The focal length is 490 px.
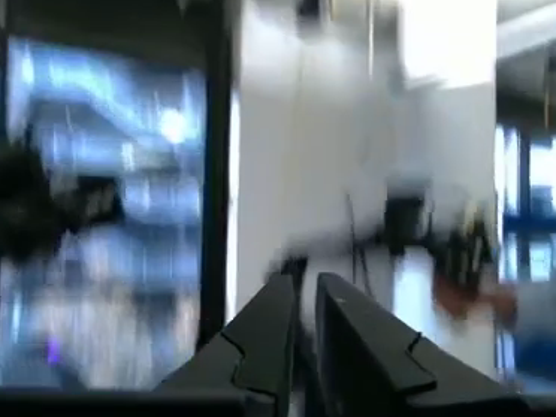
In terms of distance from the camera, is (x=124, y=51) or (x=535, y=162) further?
(x=535, y=162)

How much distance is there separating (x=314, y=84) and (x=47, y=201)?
92.62 inches

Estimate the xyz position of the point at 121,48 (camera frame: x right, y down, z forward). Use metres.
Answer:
(-0.765, -0.782, 2.337)

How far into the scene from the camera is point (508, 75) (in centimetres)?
314.1

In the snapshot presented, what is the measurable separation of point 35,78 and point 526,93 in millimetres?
2890

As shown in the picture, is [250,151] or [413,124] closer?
[250,151]

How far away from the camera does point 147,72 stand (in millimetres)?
2396

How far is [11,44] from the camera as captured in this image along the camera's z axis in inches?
82.13

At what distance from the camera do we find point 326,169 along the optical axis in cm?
269.1

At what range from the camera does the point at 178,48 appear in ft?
8.115

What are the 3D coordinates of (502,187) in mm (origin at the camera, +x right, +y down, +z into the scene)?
(1430, -133, 3124)

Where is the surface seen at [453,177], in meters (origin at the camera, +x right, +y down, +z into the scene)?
(1.091, -0.195, 3.052)

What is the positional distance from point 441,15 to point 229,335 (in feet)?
10.573

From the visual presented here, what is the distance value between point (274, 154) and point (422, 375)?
2.498m

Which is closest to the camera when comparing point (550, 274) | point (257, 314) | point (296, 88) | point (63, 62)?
point (257, 314)

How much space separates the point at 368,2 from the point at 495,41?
0.787 m

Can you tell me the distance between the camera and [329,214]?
2.684 metres

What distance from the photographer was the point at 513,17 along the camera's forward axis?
2909mm

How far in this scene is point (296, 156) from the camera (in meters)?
2.607

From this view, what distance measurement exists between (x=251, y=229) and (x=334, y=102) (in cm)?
87.8

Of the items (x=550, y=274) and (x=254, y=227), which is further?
(x=550, y=274)

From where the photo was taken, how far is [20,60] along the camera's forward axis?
210.7cm

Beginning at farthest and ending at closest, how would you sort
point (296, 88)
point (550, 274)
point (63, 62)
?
1. point (550, 274)
2. point (296, 88)
3. point (63, 62)
